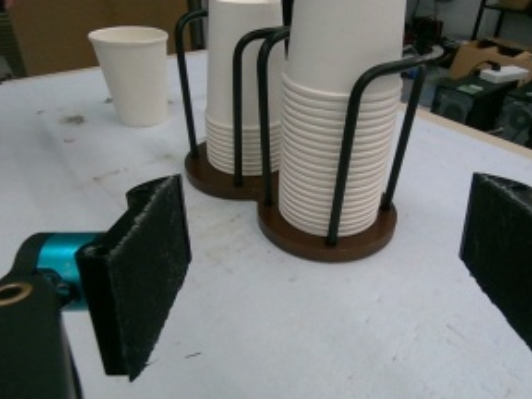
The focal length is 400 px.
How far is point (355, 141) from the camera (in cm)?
24.0
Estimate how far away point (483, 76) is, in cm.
163.8
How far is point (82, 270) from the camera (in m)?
0.070
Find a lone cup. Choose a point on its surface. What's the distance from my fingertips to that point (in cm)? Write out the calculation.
Where the fingertips would meet: pixel (325, 244), depth ≈ 11.2 cm
Lone cup: pixel (130, 74), depth ≈ 40.7 cm
Ahead = object depth - fingertip depth = 40.7 - 11.2 = 29.5 cm
Right of the fingertips ≈ -17.5 cm
Down from the fingertips ≈ -15.5 cm
Distance = √(ahead² + right² + down²) = √(29.5² + (-17.5)² + (-15.5)²) = 37.6 cm
